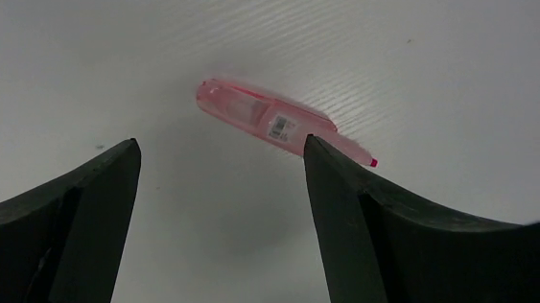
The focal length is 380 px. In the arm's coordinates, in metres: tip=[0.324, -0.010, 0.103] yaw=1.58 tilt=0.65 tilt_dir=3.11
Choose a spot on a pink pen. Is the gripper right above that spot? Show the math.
Pink pen: pixel (283, 122)
Where the gripper would land: (222, 101)
Gap right in the image ≈ 0.037 m
Gap up in the image ≈ -0.013 m
Image right, in the arm's axes = (cos(yaw), sin(yaw)) = (cos(1.58), sin(1.58)) = (-0.009, 1.000)
Image up, in the arm's axes = (-sin(yaw), cos(yaw)) = (-1.000, -0.009)
Move = gap right * image right + gap up * image up = 0.037 * (-0.009, 1.000) + (-0.013) * (-1.000, -0.009) = (0.013, 0.037) m
Target = tip + move = (0.324, -0.010) + (0.013, 0.037) = (0.337, 0.027) m
Distance to move = sqrt(0.013^2 + 0.037^2) = 0.039 m
Lined up (within 0.02 m)? 0.039 >= 0.02, so no
